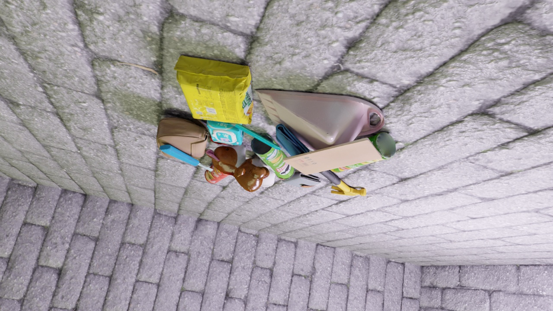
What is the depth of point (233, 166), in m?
1.205
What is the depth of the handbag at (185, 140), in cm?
118.5
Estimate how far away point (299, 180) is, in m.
1.504
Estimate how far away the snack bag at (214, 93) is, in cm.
91.1
